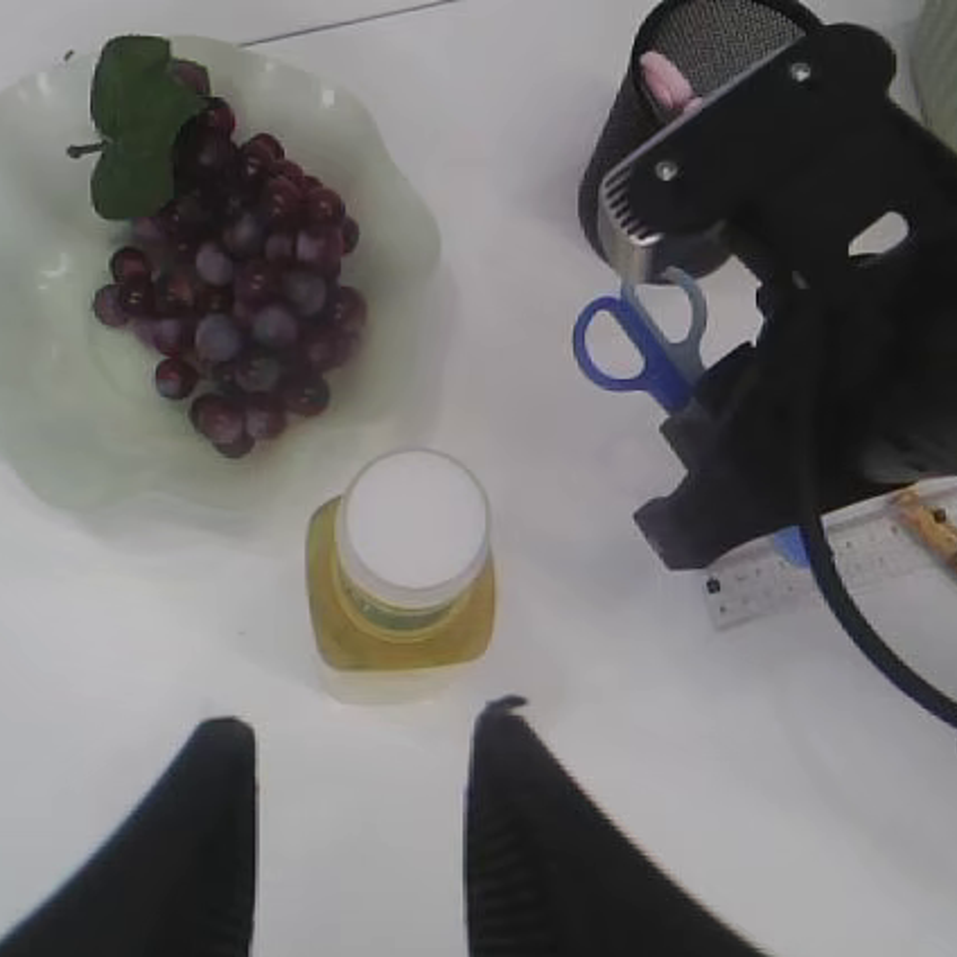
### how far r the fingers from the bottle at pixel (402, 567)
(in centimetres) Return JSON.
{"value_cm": 15.9}

